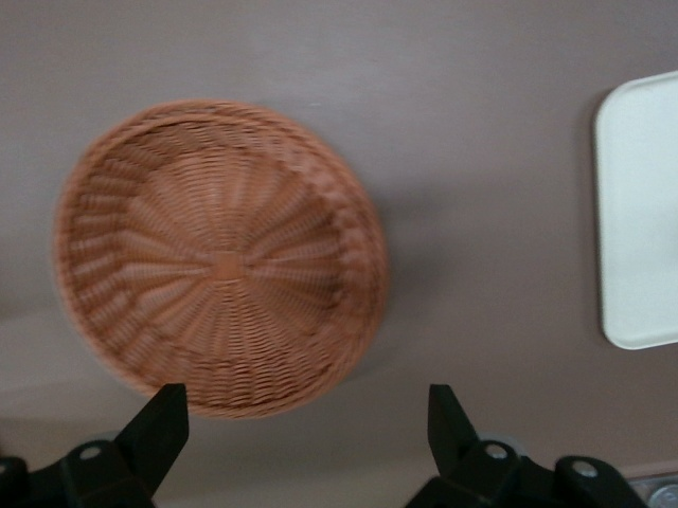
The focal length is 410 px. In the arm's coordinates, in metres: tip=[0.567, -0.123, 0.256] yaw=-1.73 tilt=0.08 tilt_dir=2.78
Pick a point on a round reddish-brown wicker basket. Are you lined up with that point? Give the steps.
Round reddish-brown wicker basket: at (219, 240)
Going straight down, the gripper lands at: (331, 253)
Error right in the picture ≈ -0.107 m
Error up in the picture ≈ 0.013 m
Picture right, in the arm's axes = (cos(yaw), sin(yaw)) = (cos(-1.73), sin(-1.73)) = (-0.159, -0.987)
Picture up, in the arm's axes = (-sin(yaw), cos(yaw)) = (0.987, -0.159)
Move = error right × picture right + error up × picture up = -0.107 × (-0.159, -0.987) + 0.013 × (0.987, -0.159) = (0.030, 0.104) m
Target = tip + move = (0.567, -0.123) + (0.030, 0.104) = (0.597, -0.019) m
Length of the move = √(0.030² + 0.104²) = 0.108 m
Lined up (within 0.02 m)? 0.108 ≥ 0.02, so no
